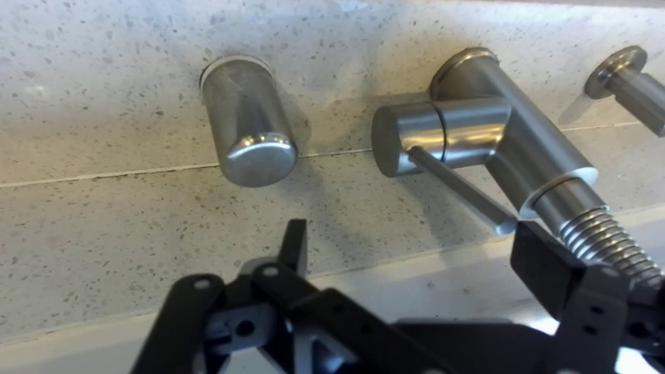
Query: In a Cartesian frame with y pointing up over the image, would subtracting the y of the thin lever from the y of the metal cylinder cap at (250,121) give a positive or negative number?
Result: positive
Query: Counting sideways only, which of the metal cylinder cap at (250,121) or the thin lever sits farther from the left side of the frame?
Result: the thin lever
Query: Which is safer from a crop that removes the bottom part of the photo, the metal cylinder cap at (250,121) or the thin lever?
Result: the metal cylinder cap
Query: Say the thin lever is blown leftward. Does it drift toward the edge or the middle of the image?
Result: the middle
